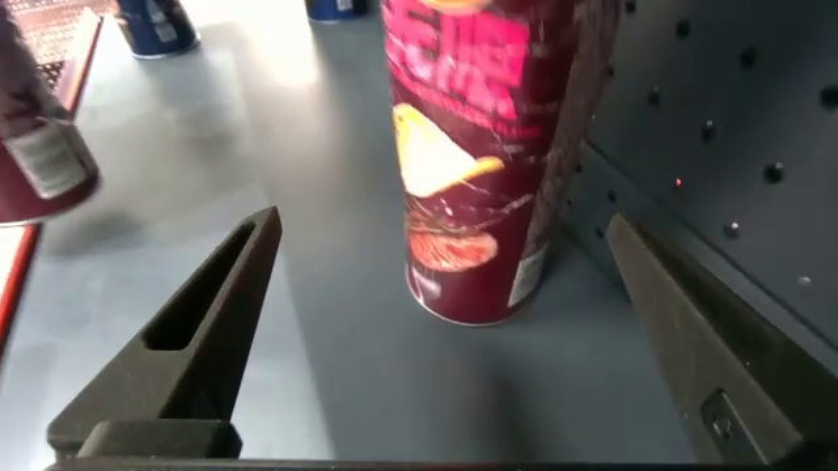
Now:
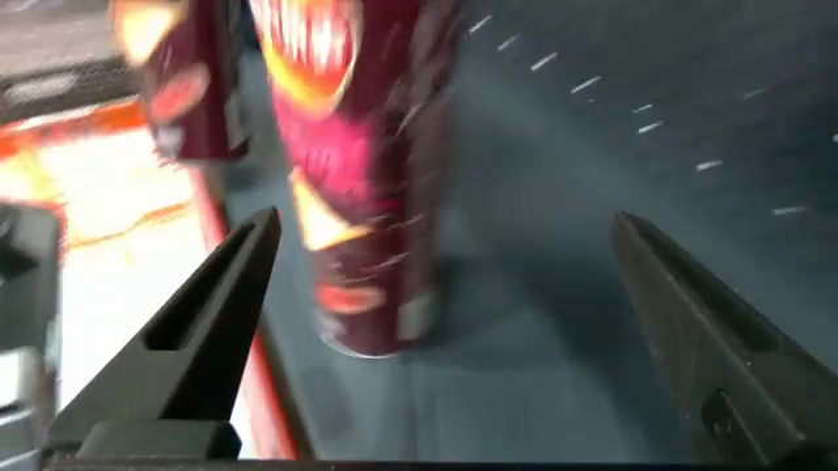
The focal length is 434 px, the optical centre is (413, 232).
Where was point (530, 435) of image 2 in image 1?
out of view
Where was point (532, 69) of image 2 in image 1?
hidden
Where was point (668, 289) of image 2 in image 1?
on the gripper
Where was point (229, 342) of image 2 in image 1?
on the gripper
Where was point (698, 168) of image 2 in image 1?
hidden
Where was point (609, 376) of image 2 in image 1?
out of view
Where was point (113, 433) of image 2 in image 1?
on the gripper
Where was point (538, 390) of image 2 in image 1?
out of view
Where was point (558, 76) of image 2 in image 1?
hidden
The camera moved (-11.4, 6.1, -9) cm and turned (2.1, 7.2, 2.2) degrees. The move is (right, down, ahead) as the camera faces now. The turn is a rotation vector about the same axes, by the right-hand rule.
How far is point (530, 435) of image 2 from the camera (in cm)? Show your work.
In image 1: out of view, so can't triangulate
Estimated depth: about 21.9 cm
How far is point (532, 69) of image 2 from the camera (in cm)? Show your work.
In image 1: hidden, so can't triangulate
Estimated depth: about 41.0 cm
